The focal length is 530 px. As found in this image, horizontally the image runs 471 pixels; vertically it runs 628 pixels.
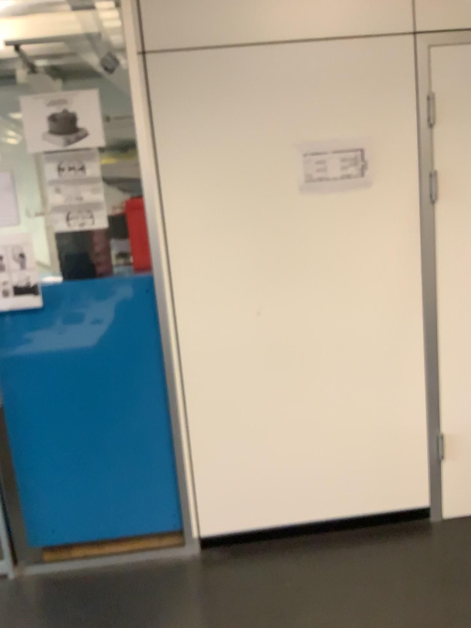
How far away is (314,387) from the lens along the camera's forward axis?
231 cm

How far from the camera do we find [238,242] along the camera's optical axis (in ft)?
7.15

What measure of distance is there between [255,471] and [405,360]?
813mm

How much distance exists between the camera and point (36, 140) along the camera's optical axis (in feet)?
6.70

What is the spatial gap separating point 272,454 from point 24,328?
1182 millimetres

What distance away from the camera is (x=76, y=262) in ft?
7.24

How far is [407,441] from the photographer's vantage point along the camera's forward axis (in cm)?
238

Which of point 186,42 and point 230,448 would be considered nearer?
point 186,42

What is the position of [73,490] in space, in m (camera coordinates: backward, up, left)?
(-2.33, -0.78, 0.71)

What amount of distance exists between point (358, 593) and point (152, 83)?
6.88ft

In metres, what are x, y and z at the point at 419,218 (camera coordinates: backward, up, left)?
(-2.21, 0.39, -0.76)

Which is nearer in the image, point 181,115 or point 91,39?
point 181,115

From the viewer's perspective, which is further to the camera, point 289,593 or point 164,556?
point 164,556

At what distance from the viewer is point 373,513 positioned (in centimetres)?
244

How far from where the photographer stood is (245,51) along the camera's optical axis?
6.73 ft

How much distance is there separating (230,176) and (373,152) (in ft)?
1.92

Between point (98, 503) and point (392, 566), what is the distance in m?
1.27

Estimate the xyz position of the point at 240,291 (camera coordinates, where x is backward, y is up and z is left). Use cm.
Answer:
(-221, 8, -2)

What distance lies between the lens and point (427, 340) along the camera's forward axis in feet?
7.56

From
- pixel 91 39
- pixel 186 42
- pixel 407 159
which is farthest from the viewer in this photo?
pixel 91 39

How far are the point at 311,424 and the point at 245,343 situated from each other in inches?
18.5

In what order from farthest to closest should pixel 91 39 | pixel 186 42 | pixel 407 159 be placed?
1. pixel 91 39
2. pixel 407 159
3. pixel 186 42

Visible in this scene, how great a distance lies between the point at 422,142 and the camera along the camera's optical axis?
216 cm
